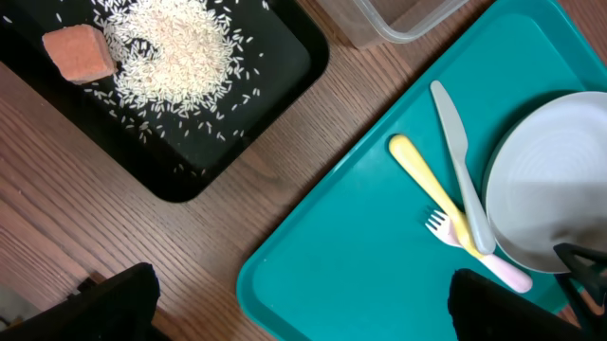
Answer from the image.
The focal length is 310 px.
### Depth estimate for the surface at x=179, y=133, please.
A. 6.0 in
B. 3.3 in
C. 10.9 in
C.

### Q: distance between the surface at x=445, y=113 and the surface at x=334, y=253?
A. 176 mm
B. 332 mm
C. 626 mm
A.

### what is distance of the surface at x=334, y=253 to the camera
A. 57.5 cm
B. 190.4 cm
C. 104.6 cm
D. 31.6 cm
D.

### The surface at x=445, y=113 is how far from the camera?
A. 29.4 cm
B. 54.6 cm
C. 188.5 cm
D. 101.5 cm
A.

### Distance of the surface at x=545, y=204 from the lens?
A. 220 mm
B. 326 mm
B.

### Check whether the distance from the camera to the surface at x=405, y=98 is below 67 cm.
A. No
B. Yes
B.

